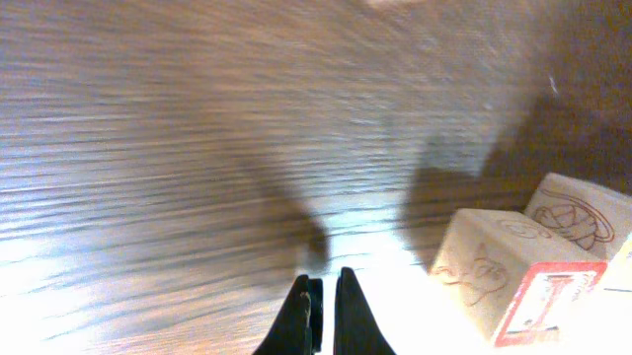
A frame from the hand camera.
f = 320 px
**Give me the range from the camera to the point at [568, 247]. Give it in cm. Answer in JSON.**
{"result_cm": 9.4}

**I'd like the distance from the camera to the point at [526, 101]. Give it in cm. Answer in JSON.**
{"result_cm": 9.5}

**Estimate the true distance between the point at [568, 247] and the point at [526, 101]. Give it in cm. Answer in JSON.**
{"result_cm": 4.5}

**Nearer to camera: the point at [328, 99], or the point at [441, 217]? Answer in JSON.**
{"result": "point at [328, 99]"}

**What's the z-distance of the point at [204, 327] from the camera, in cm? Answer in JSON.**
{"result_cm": 9.6}

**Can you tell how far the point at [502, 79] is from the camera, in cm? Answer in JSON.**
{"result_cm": 9.0}

